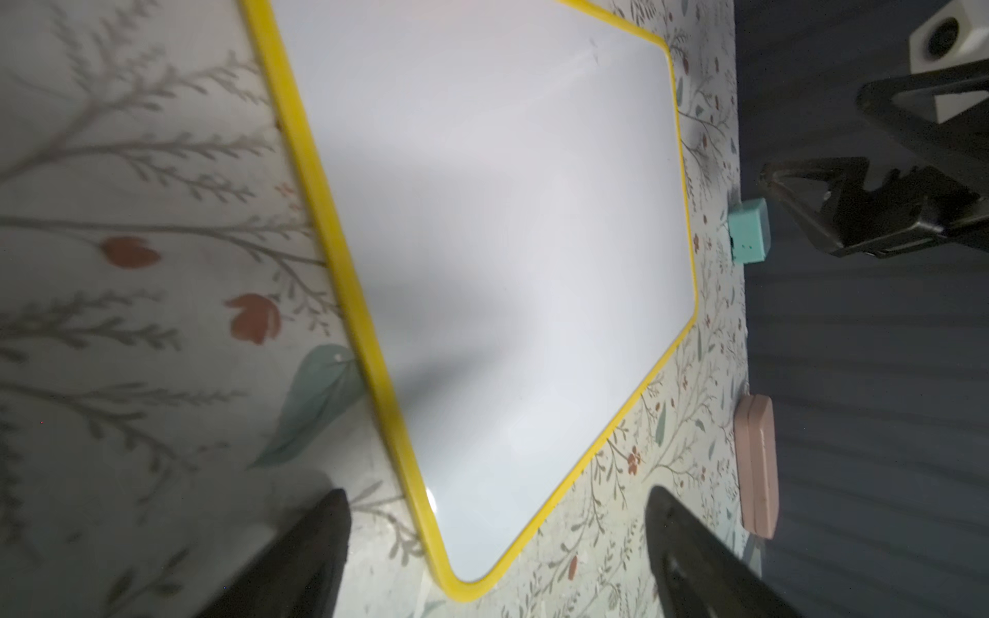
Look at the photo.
1. how much distance between gripper fingers and the whiteboard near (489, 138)
Report lengths in centimetres. Number only.
12.1
2. Can you confirm the floral table cover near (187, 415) lies to the right of the end effector? (Y/N)
N
3. wrist camera: gripper needs up or down to point at the floral table cover?
up
